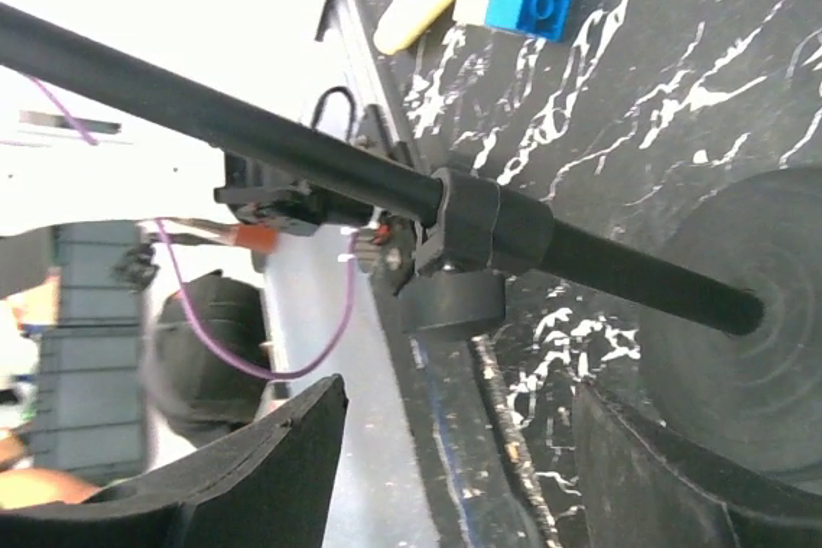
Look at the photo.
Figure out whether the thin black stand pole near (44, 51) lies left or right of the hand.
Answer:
The thin black stand pole near (44, 51)? left.
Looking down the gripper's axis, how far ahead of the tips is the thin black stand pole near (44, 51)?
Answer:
0.024 m from the fingertips.
